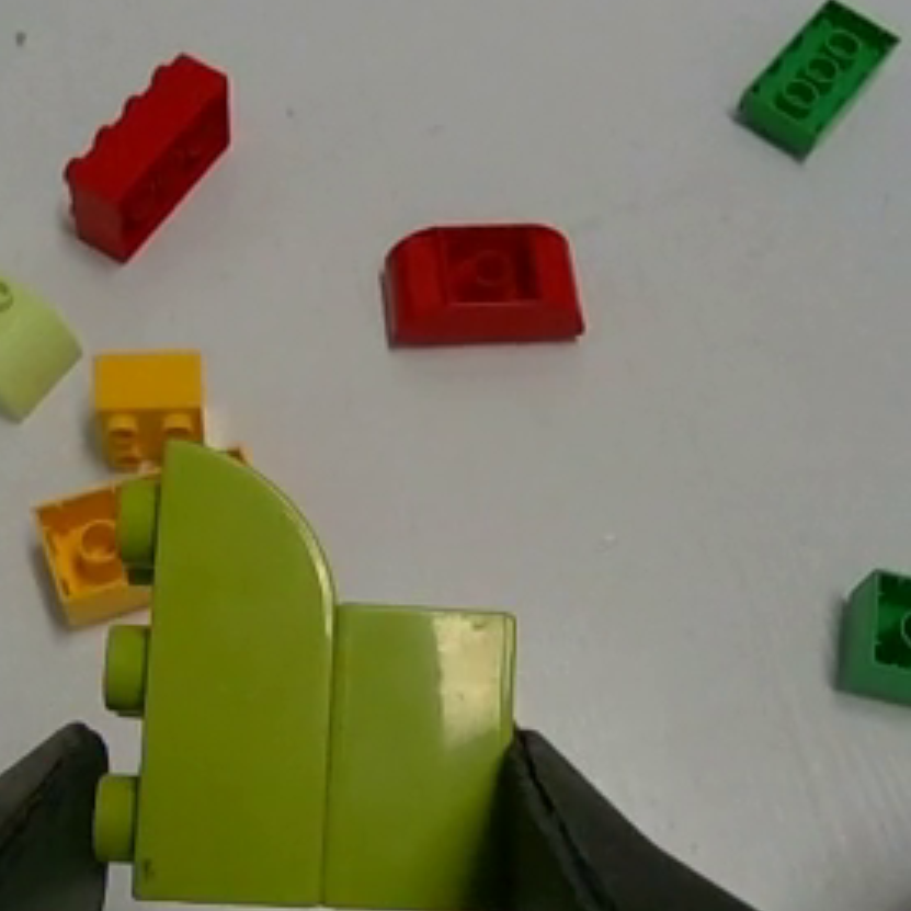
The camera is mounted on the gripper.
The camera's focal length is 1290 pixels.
Is the dark green lego located at <823, 70> small enough across to fit a 10 millimetres opening?
nope
Depth estimate for the dark green lego located at <823, 70>, please.
473 millimetres
